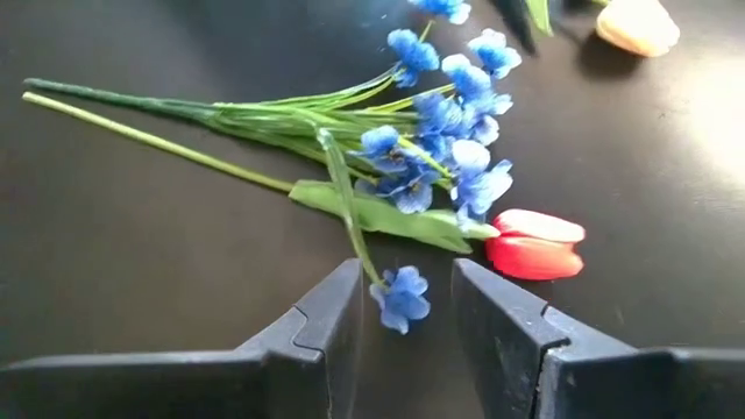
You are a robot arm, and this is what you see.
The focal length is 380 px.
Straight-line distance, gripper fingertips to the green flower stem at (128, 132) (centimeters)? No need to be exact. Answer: 21 cm
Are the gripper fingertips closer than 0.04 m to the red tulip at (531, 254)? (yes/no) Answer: no
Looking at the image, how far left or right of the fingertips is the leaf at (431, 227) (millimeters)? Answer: 15 mm to the right
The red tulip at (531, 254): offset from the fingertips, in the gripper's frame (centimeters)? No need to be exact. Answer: 6 cm to the right, 3 cm down, 7 cm forward
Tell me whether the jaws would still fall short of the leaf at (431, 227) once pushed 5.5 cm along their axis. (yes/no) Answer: yes
